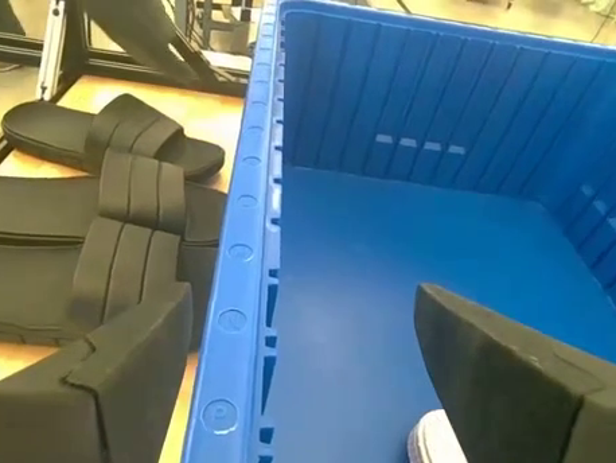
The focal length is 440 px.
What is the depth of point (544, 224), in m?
0.55
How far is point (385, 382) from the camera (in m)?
0.35
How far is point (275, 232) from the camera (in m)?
0.19
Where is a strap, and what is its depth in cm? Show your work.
Pixel: (141, 199)
Endpoints: (101, 181), (185, 202)
Size in pixels = √((185 − 101)² + (202 − 181)²) = 87 px
Actual size ≈ 7.9 cm
Depth = focal length × actual size / size in pixels = 440 × 7.9 / 87 = 40.0 cm
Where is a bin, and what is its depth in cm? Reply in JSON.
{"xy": [464, 156], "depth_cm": 55.0}
